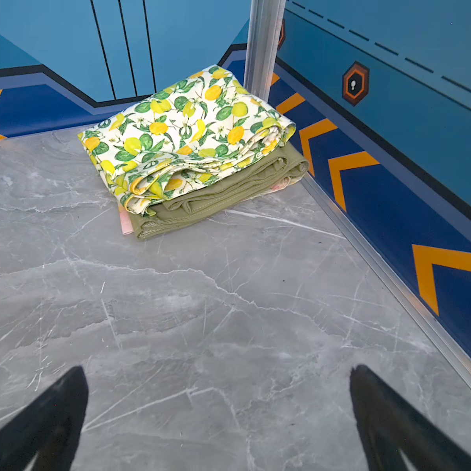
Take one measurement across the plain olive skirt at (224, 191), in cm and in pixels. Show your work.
Actual span: about 22.5 cm
Endpoints: (132, 232), (304, 157)
Span in pixels = sqrt((304 - 132)^2 + (232 - 157)^2) = 188 px
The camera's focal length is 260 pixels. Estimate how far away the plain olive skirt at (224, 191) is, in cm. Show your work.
Distance = focal length * actual span / span in pixels = 260 * 22.5 / 188 = 31.1 cm
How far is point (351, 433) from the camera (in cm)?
20.1
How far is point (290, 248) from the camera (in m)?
0.305
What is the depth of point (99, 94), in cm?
45.6
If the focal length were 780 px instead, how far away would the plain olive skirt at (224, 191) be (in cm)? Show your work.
Distance = focal length * actual span / span in pixels = 780 * 22.5 / 188 = 93.4 cm
